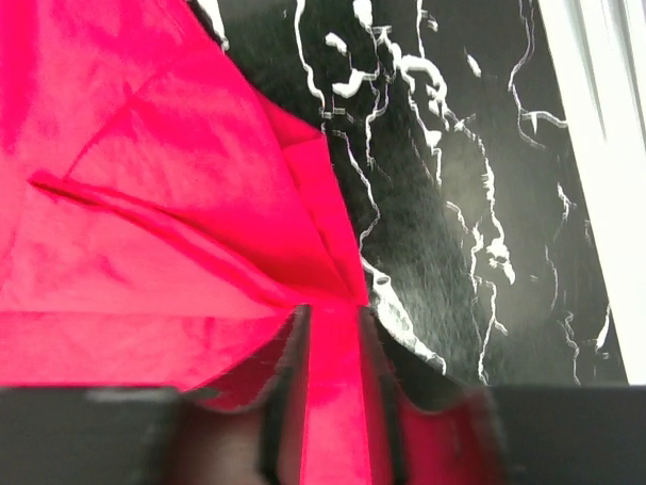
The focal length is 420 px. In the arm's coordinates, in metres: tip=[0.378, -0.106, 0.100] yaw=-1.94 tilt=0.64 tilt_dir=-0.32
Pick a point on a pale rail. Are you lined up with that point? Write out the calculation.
Pale rail: at (611, 160)
Spot straight below the gripper: (340, 263)
Offset right in the image ≈ 0.143 m
Offset up in the image ≈ 0.054 m
Image right, in the arm's axes = (cos(yaw), sin(yaw)) = (cos(-1.94), sin(-1.94)) = (-0.361, -0.933)
Image up, in the arm's axes = (-sin(yaw), cos(yaw)) = (0.933, -0.361)
Move = offset right * image right + offset up * image up = 0.143 * (-0.361, -0.933) + 0.054 * (0.933, -0.361) = (-0.001, -0.153) m
Goal = tip + move = (0.378, -0.106) + (-0.001, -0.153) = (0.377, -0.259) m
Length of the move = sqrt((-0.001)^2 + (-0.153)^2) = 0.153 m
Lined up (within 0.02 m)? 0.153 >= 0.02, so no
